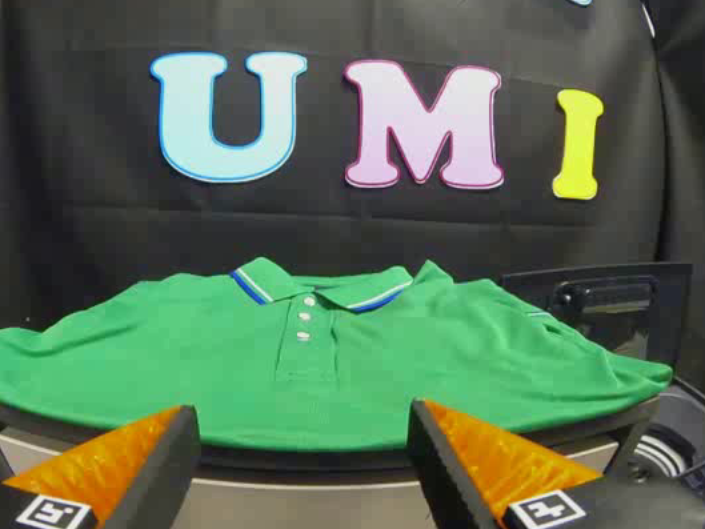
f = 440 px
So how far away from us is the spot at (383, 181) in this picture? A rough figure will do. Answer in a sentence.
The estimated depth of the spot at (383, 181) from the camera is 89 centimeters.
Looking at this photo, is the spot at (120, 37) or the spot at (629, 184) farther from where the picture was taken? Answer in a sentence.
Given the spot at (120, 37) and the spot at (629, 184), the farther one from the lens is the spot at (629, 184).
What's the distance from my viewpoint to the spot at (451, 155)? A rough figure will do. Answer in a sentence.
The distance between the lens and the spot at (451, 155) is 90 centimeters.
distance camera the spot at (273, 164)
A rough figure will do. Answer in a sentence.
The distance from the camera to the spot at (273, 164) comes out to 84 centimeters.
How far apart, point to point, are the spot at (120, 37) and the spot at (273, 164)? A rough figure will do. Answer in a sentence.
Measured in 3D, the distance from the spot at (120, 37) to the spot at (273, 164) is 49 centimeters.
